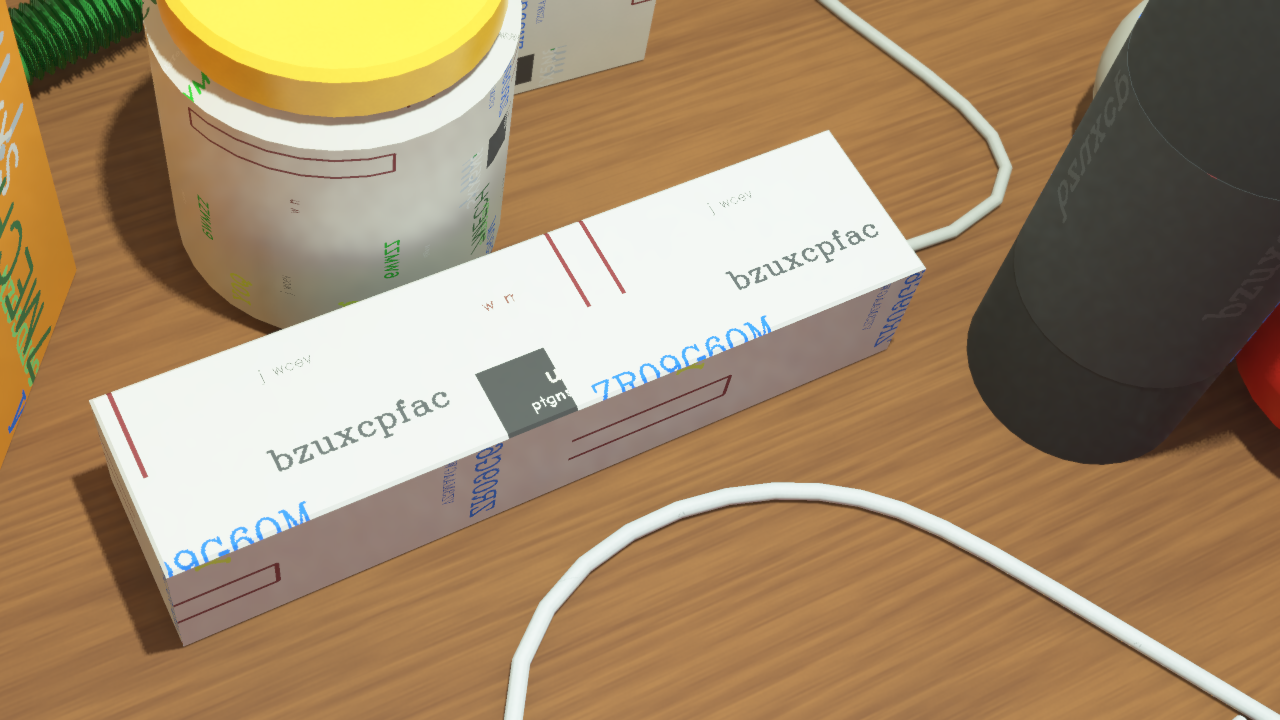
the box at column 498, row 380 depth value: 0.388 m.
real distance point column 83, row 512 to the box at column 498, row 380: 0.103 m.
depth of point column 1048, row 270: 0.403 m.
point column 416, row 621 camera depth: 0.398 m.
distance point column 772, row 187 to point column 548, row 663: 0.128 m.
